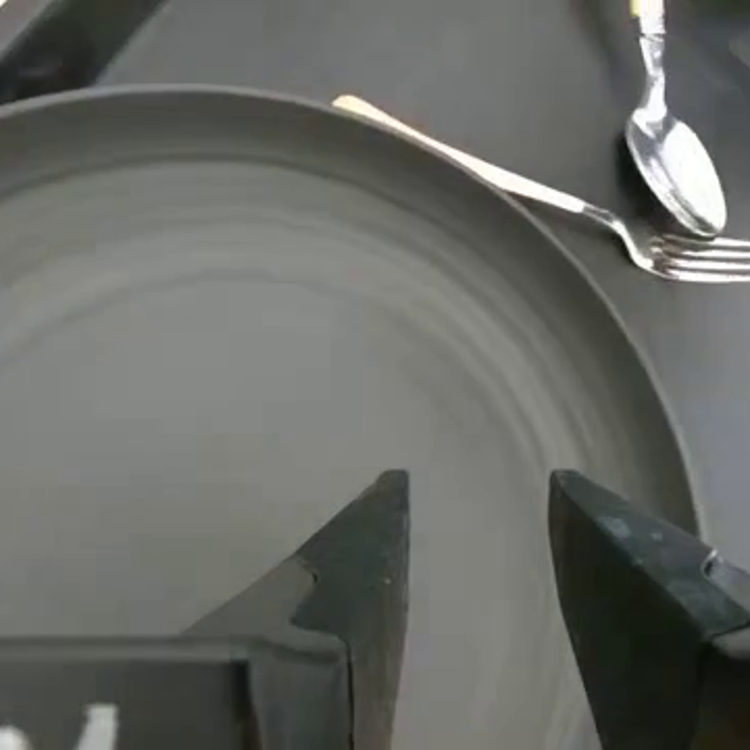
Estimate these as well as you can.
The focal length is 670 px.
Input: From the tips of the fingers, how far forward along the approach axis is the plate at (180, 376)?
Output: 0.077 meters.
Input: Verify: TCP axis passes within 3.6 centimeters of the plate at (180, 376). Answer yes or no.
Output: No.
